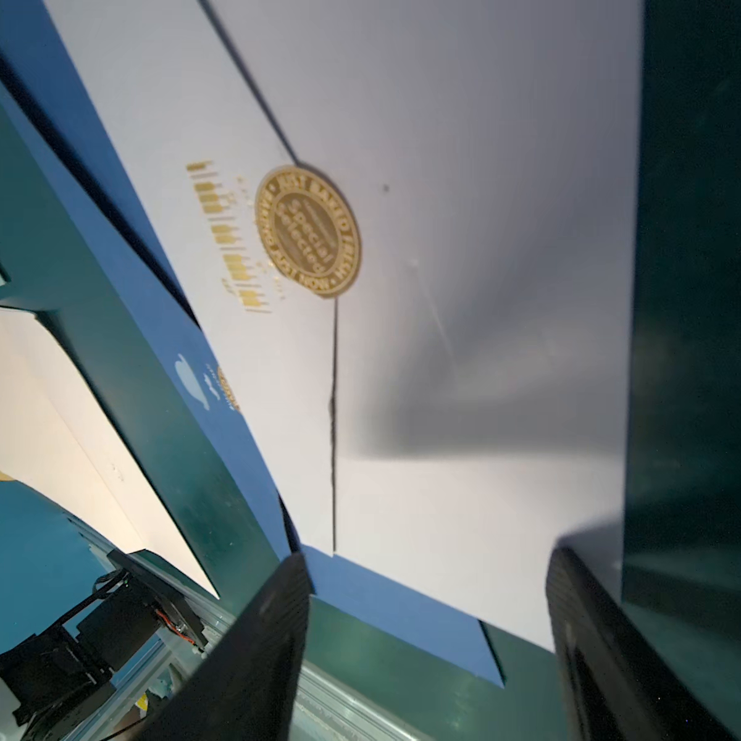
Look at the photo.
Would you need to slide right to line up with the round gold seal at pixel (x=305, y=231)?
No.

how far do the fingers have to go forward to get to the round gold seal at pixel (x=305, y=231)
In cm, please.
Around 2.6cm.

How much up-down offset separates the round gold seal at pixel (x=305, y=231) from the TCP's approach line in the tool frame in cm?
6.9cm up.

